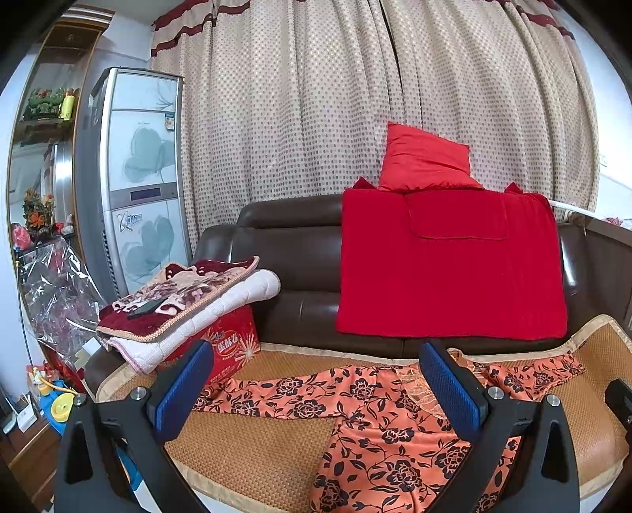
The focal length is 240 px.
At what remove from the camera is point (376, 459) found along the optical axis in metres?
0.332

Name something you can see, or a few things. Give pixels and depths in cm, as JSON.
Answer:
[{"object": "tall cabinet", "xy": [134, 177], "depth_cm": 86.2}, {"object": "red gift box", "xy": [233, 351], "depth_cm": 62.9}, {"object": "red cloth", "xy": [450, 264], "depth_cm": 68.6}, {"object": "red cushion", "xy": [427, 158], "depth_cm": 84.2}]

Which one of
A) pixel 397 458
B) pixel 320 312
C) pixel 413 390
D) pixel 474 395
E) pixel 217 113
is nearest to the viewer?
pixel 474 395

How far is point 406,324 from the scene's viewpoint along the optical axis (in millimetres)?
690

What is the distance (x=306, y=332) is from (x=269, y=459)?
0.445m

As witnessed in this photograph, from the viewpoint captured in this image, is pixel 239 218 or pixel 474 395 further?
pixel 239 218

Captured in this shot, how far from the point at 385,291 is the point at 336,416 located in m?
0.414

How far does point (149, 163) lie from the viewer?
926mm

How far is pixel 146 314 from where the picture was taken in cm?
43.0

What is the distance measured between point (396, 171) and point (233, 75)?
100.6 cm

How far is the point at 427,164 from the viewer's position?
829 mm

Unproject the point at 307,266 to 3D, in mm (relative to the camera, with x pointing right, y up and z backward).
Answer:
(-31, 13, -845)

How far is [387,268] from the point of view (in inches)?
29.29

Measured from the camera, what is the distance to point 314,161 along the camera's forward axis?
1.018 m

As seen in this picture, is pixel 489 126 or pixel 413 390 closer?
pixel 413 390

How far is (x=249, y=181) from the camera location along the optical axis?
1.116 m

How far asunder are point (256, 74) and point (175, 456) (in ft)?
4.876

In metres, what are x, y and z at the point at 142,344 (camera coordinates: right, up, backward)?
(-0.338, -0.143, -0.370)
